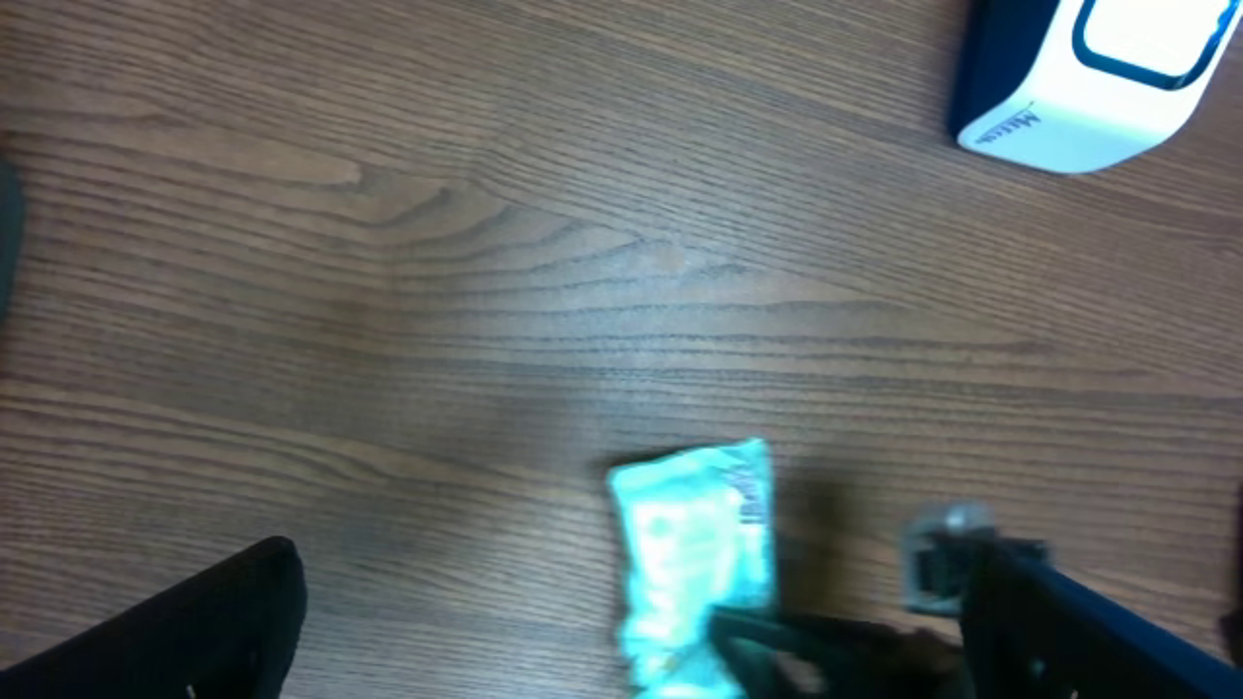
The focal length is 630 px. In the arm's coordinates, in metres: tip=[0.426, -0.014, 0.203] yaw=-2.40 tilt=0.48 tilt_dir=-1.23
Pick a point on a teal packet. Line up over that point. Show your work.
Teal packet: pixel (692, 496)
Spot straight below the gripper: (533, 416)
Offset right in the image: about 0.075 m
Offset up in the image: about -0.037 m
Image right, in the arm's axes = (cos(yaw), sin(yaw)) = (cos(-2.40), sin(-2.40)) = (-0.737, -0.675)
Image up, in the arm's axes = (-sin(yaw), cos(yaw)) = (0.675, -0.737)
Move = offset right * image right + offset up * image up = 0.075 * (-0.737, -0.675) + (-0.037) * (0.675, -0.737) = (-0.080, -0.023) m
New position = tip + move = (0.426, -0.014) + (-0.080, -0.023) = (0.346, -0.037) m
Distance to move = sqrt((-0.080)^2 + (-0.023)^2) = 0.083 m
Already lined up (within 0.02 m)? 0.083 >= 0.02, so no
